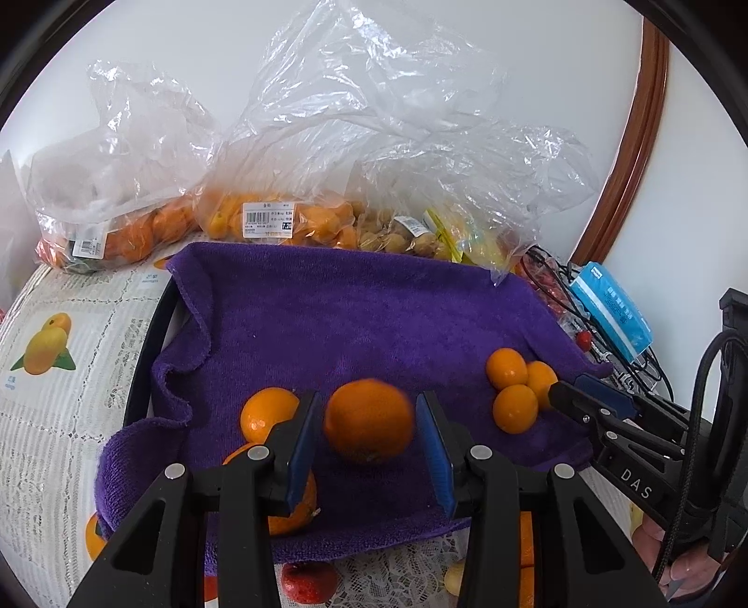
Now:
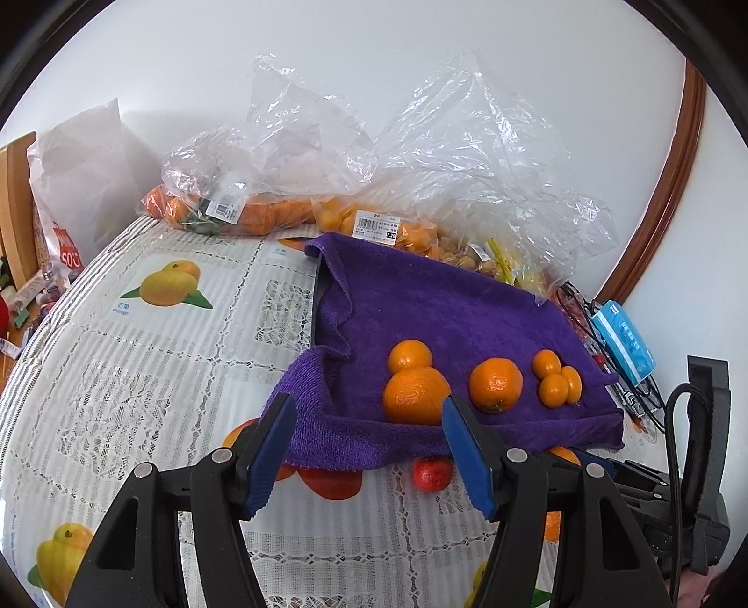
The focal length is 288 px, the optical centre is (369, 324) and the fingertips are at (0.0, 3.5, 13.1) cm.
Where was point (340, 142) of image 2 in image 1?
[175, 129]
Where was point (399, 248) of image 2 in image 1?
[293, 241]
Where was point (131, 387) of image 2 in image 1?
[20, 470]
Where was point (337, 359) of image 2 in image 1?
[176, 428]
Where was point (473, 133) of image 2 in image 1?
[335, 58]
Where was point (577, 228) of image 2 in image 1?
[533, 171]
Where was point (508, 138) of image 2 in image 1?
[383, 49]
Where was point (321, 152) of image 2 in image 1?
[164, 148]
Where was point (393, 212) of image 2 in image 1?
[284, 196]
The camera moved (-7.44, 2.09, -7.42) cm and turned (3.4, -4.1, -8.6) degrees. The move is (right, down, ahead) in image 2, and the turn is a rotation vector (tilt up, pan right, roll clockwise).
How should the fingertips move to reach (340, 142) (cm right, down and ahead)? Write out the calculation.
Same point in image 1: (175, 129)
Lens distortion: too large to triangulate
Estimated depth ~ 21.5 cm
Right of the camera ~ -2.5 cm
Down from the camera ~ -15.9 cm
Offset = (right, down, depth) - fingertips = (-2.5, -15.9, 21.5) - (0.0, 3.5, 13.1) = (-2.5, -19.4, 8.4) cm
If I closed now, would that point be between the fingertips? no
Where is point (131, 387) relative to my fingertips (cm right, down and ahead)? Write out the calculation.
Same point in image 1: (20, 470)
Lens distortion: too large to triangulate
Estimated depth ~ 13.2 cm
Right of the camera ~ -15.0 cm
Down from the camera ~ 4.0 cm
Offset = (right, down, depth) - fingertips = (-15.0, 4.0, 13.2) - (0.0, 3.5, 13.1) = (-15.0, 0.5, 0.1) cm
If I closed now, would that point be between the fingertips? no
